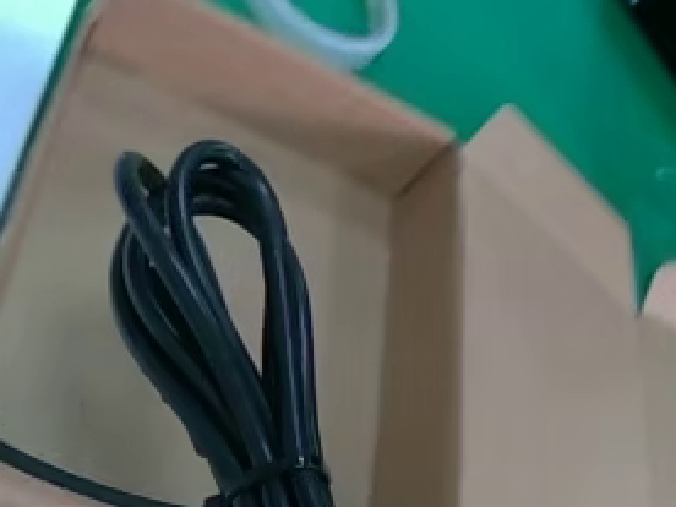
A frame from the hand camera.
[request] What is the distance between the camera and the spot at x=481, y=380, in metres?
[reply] 0.412 m
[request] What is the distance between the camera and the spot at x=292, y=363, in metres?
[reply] 0.159 m
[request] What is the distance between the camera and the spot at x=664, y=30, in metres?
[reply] 0.715 m
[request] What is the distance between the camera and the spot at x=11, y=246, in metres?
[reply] 0.361 m
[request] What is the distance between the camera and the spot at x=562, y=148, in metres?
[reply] 0.614 m
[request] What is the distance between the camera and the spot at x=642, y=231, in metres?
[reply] 0.620 m
